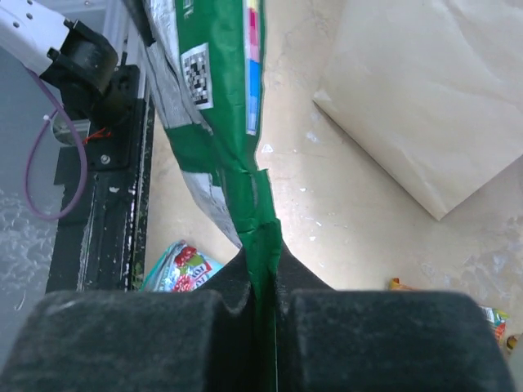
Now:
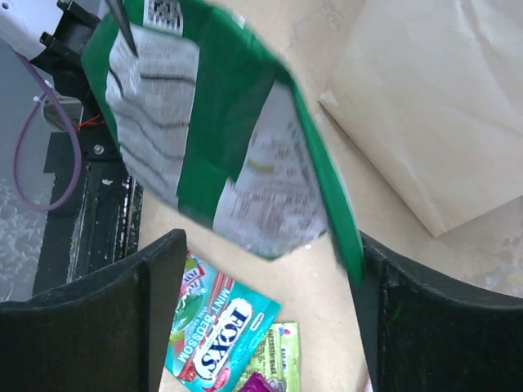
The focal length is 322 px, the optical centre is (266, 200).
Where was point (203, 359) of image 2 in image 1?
hidden
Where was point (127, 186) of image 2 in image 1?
[133, 192]
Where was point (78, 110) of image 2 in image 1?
[85, 125]
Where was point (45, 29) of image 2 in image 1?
[52, 45]
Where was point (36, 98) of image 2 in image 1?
[46, 117]
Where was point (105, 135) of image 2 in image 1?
[111, 146]
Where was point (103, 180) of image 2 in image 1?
[110, 188]
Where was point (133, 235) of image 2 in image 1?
[141, 239]
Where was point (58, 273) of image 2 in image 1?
[69, 279]
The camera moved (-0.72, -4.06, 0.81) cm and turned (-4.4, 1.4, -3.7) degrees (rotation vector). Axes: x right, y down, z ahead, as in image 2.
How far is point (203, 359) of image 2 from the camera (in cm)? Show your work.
Match in image 1: hidden, so can't triangulate
Depth ≈ 36.9 cm
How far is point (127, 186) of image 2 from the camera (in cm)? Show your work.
Match in image 1: (133, 192)
Lens distortion: small
Corrected for the turn = (133, 192) rotated by (4.4, -1.4, 3.7) degrees = (124, 158)
Shift in y = 158 − 186 = -28 px
Pixels from centre = 158 − 200 = -42 px
Depth = (focal length × move down − pixels from centre × move ahead) / shift = (322 × (-4.06) − (-42) × 0.81) / (-28) = (-1307.32 − (-34.02)) / (-28) = -1273.3 / (-28) = 45.5 cm
